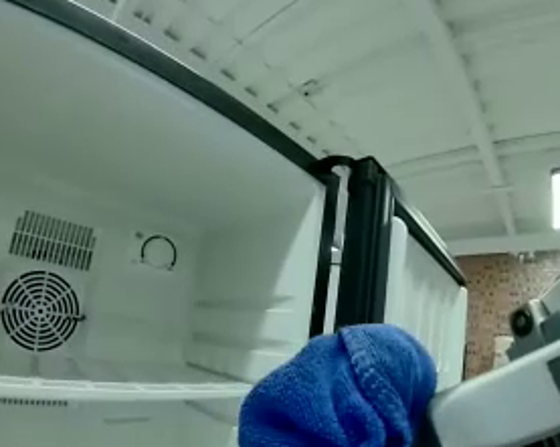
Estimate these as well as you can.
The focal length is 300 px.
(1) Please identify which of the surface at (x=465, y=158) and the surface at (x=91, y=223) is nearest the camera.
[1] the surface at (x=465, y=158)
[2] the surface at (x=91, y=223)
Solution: [2] the surface at (x=91, y=223)
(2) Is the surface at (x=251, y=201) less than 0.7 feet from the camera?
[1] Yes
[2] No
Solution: [2] No
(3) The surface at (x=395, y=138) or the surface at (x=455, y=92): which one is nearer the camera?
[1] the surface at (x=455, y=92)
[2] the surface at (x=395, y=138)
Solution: [1] the surface at (x=455, y=92)
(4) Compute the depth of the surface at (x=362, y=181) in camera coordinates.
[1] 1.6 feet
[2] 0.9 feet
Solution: [2] 0.9 feet
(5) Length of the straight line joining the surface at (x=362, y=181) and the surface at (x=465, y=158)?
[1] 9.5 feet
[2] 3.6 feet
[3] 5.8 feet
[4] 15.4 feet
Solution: [1] 9.5 feet
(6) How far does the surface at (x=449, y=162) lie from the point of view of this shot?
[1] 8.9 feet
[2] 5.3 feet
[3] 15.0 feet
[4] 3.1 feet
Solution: [1] 8.9 feet
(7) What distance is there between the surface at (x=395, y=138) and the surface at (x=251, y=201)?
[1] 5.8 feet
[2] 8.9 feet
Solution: [2] 8.9 feet
